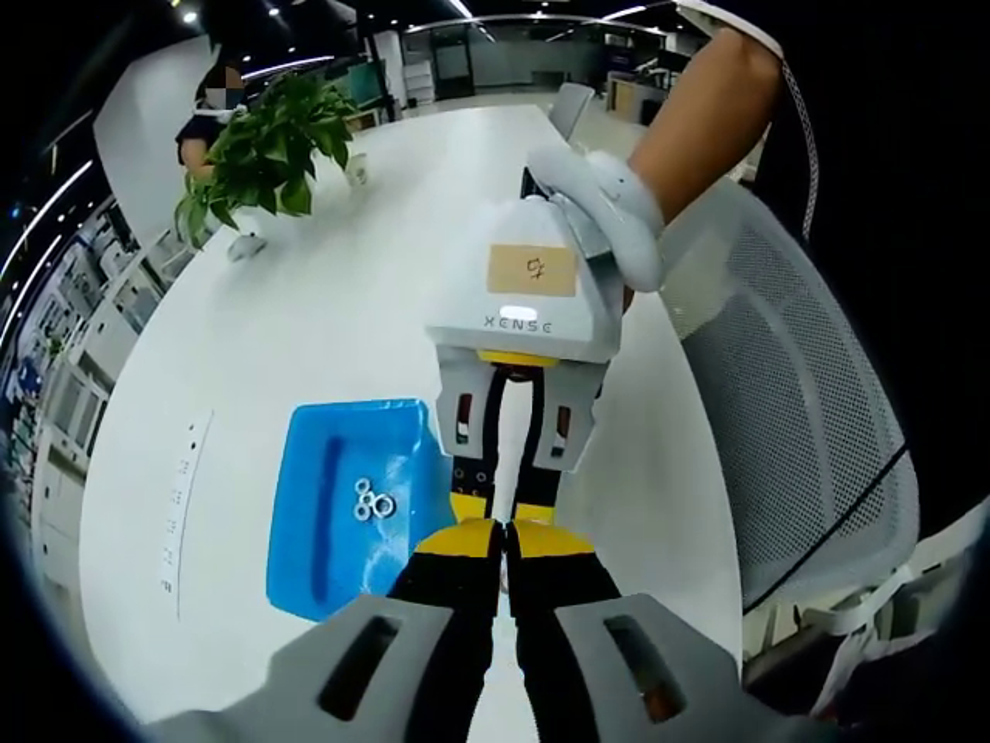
* **the tan sticker at column 520, row 270 longest dimension:** 2.5 centimeters
* **greater camera distance (the blue container at column 328, row 558, the tan sticker at column 520, row 270):** the blue container
